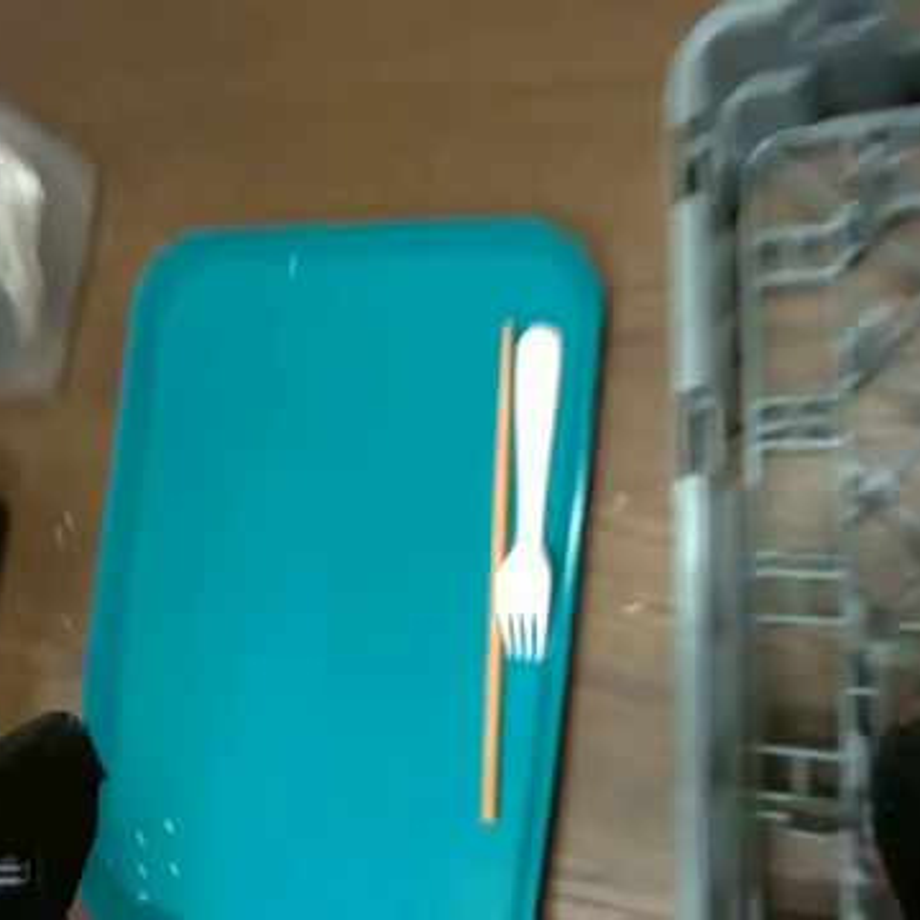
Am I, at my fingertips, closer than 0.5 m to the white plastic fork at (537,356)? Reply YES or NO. YES
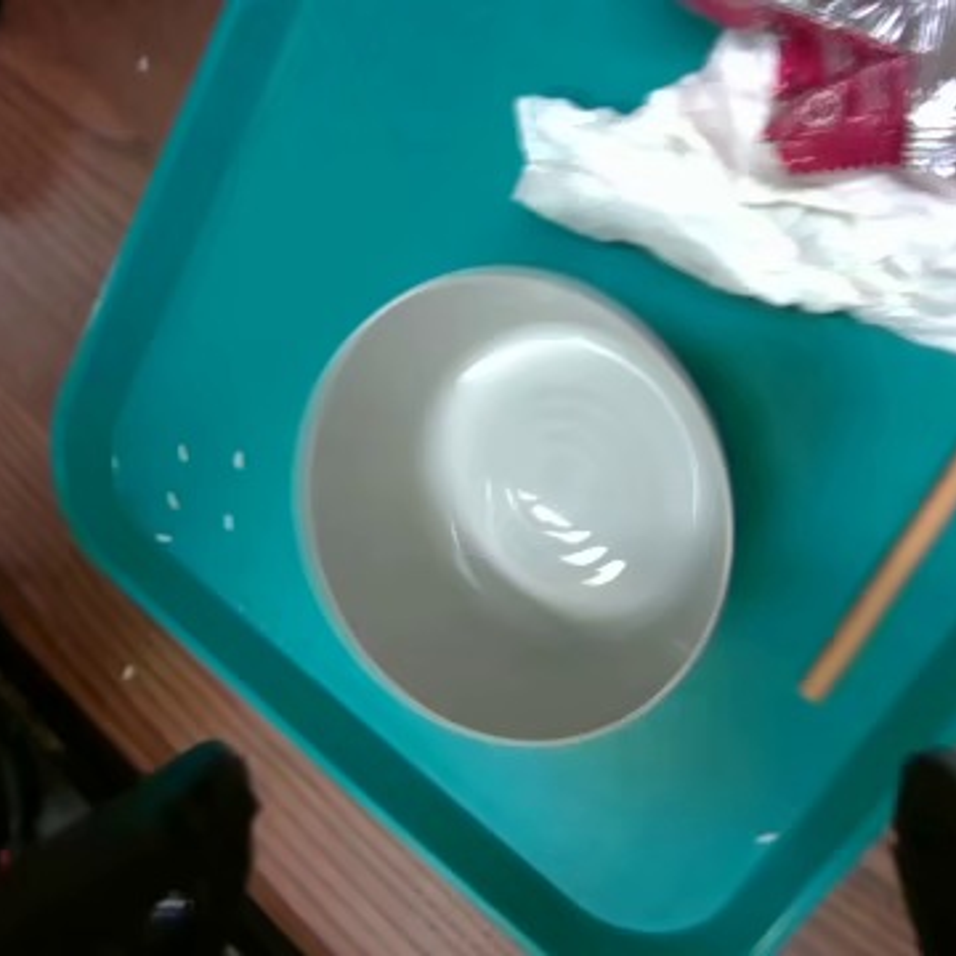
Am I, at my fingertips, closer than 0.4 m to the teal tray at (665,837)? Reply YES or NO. YES
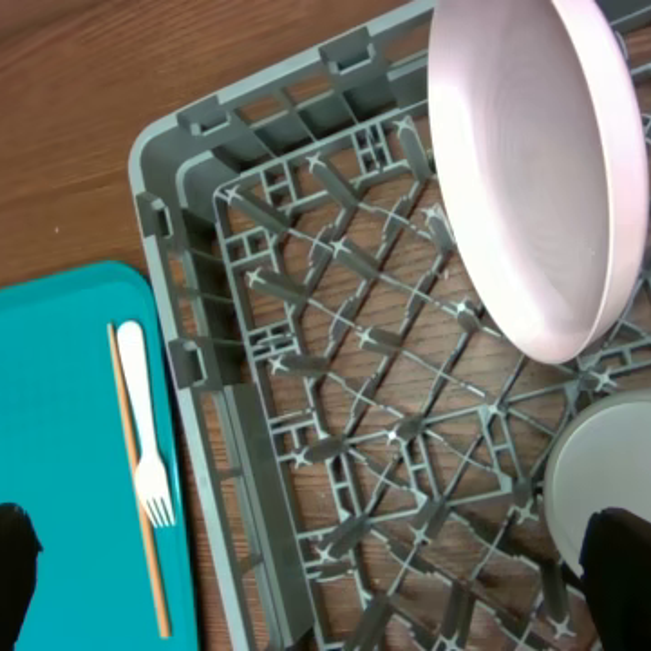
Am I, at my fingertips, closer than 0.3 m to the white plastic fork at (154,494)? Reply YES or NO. NO
